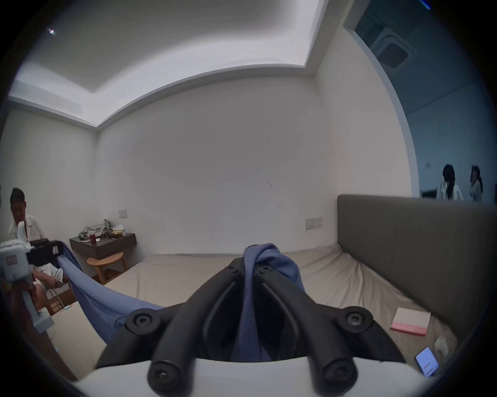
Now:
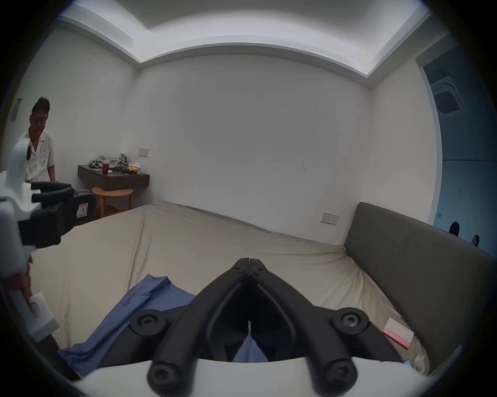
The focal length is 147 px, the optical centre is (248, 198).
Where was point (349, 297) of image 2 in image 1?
[347, 301]
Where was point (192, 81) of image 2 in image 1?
[145, 134]
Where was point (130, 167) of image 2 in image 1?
[114, 231]
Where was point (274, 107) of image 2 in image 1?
[224, 135]
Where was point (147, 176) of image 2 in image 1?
[133, 235]
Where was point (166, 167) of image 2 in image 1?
[146, 222]
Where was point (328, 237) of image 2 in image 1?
[318, 240]
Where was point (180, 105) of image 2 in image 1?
[141, 160]
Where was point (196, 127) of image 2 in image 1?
[160, 178]
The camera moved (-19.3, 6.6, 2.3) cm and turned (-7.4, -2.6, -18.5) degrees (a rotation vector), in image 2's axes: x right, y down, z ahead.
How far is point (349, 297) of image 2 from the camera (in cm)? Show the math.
Match in image 1: (347, 301)
Lens distortion: too large to triangulate
Depth by eye ≈ 55.2 cm
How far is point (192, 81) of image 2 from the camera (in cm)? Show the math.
Match in image 1: (145, 134)
Lens distortion: too large to triangulate
Depth by eye ≈ 124.6 cm
